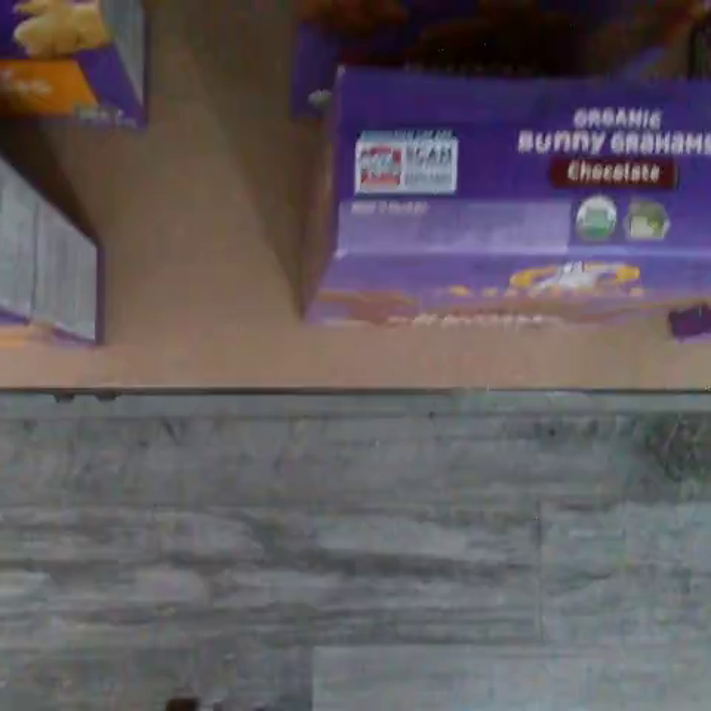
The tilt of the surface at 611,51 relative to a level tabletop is 89°.
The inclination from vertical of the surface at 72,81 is 1°.
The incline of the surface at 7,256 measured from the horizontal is 90°.
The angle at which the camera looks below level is 83°.
